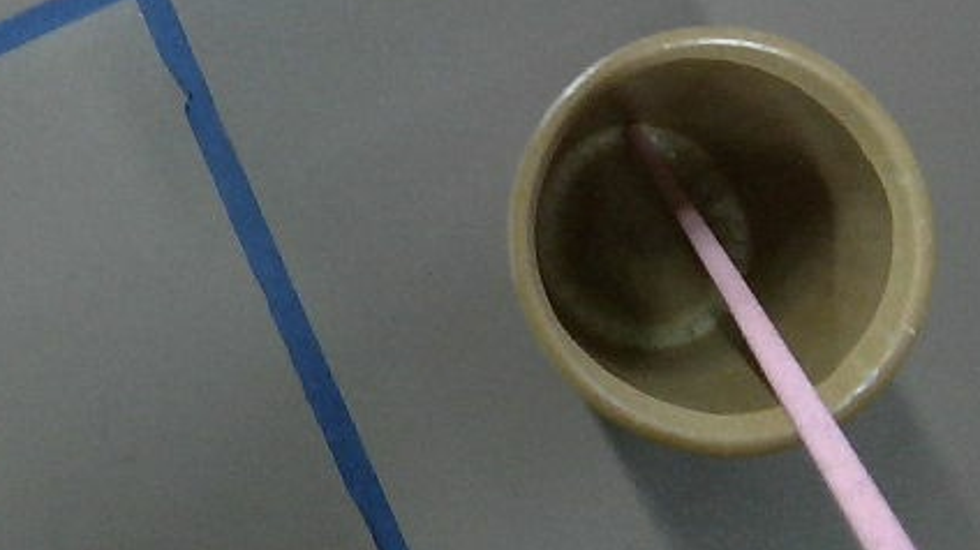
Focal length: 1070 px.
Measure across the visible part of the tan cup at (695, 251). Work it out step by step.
Real size ≈ 8.8 cm
Edge pixels: (537, 333), (905, 143)
Apparent size = sqrt((905 - 537)^2 + (333 - 143)^2) = 414 px
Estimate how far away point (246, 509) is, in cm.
32.4
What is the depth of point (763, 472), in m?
0.325
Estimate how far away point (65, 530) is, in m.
0.323
